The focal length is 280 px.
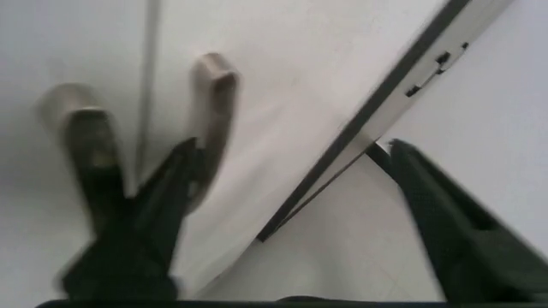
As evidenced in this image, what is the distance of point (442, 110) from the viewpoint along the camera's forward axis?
41.59 inches

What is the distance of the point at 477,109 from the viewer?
0.988 metres

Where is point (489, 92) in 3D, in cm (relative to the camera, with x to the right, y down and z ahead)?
(75.8, -22.3, 94.7)

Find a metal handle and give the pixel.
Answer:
(212, 94)

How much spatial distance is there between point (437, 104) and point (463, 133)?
0.144 metres

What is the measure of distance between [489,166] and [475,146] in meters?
0.092

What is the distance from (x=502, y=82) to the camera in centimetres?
91.3

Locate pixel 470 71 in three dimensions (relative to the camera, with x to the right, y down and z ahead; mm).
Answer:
(694, -298, 951)

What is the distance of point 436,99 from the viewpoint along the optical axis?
1050 millimetres

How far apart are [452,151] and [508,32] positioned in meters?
0.445

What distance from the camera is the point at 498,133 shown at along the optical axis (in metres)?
0.982

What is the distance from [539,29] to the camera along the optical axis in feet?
2.638

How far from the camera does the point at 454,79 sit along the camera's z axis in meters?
0.989

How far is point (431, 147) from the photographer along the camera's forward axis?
113.8 centimetres
